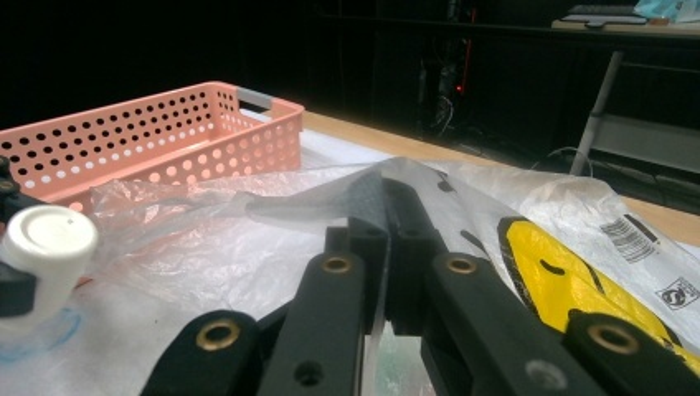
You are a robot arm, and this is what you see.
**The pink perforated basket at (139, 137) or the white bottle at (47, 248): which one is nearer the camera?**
white bottle

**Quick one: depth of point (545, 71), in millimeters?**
1470

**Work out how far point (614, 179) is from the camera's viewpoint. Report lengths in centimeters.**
154.0

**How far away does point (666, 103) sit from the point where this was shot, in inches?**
47.6

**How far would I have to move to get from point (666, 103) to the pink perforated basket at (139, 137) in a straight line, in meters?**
1.565

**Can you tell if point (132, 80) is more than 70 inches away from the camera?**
No

